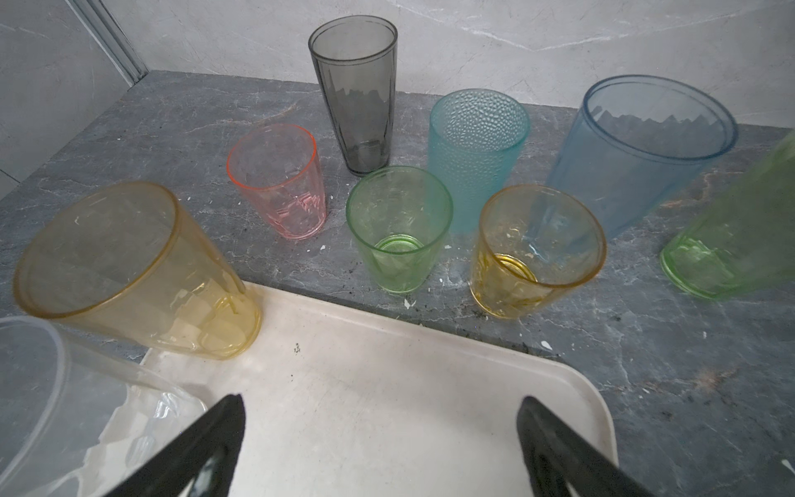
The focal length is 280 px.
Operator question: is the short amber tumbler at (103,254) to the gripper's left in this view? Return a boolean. true
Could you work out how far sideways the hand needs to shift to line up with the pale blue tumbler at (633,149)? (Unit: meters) right by 0.146 m
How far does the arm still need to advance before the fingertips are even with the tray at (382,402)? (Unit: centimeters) 8.9 cm
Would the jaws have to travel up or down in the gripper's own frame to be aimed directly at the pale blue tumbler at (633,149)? up
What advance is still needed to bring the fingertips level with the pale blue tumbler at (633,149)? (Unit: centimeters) 10.9 cm
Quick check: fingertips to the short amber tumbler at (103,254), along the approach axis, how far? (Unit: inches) 3.7 in
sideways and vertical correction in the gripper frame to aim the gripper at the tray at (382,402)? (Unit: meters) left by 0.002 m, down by 0.119 m
